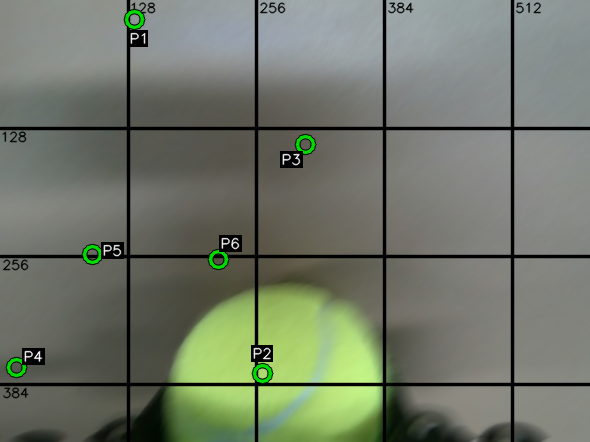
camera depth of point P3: 5.5 inches
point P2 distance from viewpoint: 4.4 inches
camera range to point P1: 5.0 inches
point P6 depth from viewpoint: 6.0 inches
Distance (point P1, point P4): 5.2 inches
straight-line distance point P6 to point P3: 1.9 inches
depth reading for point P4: 6.5 inches
